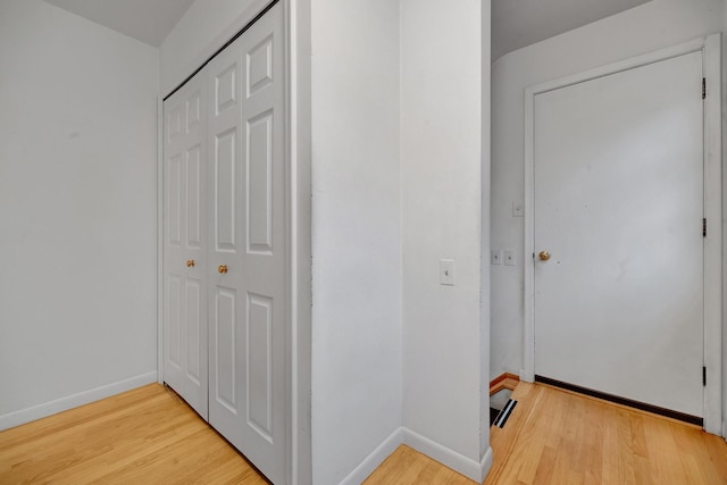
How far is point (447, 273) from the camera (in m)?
1.373
